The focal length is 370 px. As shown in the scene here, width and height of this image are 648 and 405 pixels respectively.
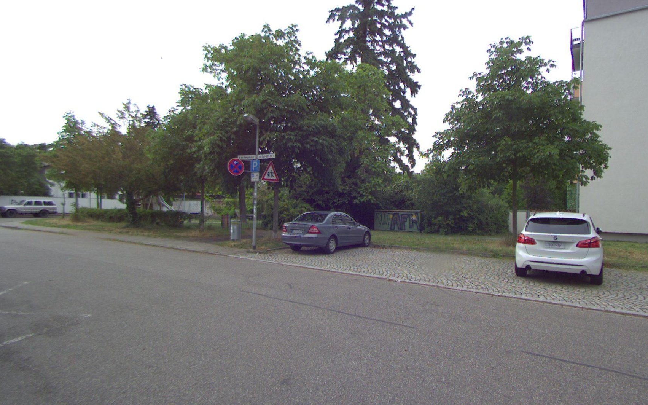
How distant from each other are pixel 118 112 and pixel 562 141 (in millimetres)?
21614

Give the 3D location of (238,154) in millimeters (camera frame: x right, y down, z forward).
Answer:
(-3160, -1701, 14048)

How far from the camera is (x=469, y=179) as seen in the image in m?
15.3

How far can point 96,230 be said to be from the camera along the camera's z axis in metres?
20.2

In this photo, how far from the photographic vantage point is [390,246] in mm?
14656

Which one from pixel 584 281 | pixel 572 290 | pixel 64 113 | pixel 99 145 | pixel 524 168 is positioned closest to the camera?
pixel 572 290

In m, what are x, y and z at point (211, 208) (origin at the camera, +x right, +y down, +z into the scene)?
(-12.56, 0.61, 42.44)

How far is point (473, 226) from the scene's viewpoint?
2196 centimetres

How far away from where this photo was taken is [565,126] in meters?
12.2

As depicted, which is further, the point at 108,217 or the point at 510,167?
the point at 108,217

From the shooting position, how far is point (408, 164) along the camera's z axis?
135ft

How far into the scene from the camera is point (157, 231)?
19.0m

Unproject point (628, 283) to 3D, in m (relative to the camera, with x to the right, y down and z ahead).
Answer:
(6.84, 1.74, 8.15)

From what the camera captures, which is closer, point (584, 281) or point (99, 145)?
point (584, 281)

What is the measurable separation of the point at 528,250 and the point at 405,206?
1778 centimetres

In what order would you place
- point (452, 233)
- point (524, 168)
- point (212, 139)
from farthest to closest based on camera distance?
point (452, 233) > point (524, 168) > point (212, 139)

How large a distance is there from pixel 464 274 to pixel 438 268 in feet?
2.63

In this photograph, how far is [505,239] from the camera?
14.2m

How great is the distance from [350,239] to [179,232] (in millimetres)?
9200

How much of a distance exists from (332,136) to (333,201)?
35.1 ft

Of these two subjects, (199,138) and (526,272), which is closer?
(526,272)

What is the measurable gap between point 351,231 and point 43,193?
44.4 m

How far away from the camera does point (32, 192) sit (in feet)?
146
